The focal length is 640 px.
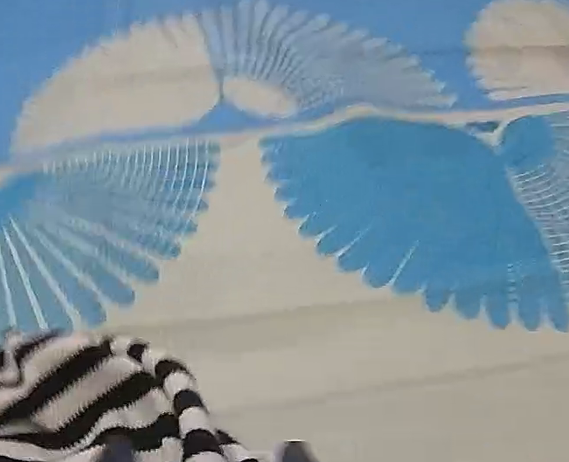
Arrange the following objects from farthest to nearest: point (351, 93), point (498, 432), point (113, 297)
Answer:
point (351, 93)
point (113, 297)
point (498, 432)

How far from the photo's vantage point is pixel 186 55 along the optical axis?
440mm

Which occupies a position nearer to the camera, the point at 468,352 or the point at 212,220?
the point at 468,352

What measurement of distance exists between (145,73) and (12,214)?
142 mm

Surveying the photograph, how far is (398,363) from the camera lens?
260 millimetres

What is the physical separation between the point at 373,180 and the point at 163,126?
0.13 metres

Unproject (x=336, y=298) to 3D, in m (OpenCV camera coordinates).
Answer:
(0.023, 0.029, 0.286)

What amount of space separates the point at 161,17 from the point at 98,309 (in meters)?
0.28

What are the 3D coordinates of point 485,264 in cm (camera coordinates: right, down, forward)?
(9.4, 1.4, 29.6)

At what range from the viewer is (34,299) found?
296 mm

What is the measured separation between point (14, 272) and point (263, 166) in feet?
0.46

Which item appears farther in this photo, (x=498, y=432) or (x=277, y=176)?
(x=277, y=176)

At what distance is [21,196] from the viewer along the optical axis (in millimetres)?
348

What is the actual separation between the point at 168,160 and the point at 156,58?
11.6 centimetres

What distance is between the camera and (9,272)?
1.016 ft

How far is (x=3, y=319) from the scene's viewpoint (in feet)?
0.94

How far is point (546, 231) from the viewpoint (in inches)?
12.23

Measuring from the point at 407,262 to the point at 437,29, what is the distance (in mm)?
230

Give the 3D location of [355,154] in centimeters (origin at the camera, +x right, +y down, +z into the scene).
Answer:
(3.9, -4.2, 35.5)

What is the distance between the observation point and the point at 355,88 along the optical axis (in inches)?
15.79

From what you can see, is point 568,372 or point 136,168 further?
point 136,168

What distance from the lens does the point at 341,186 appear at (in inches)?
13.29

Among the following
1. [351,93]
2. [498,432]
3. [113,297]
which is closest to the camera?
[498,432]
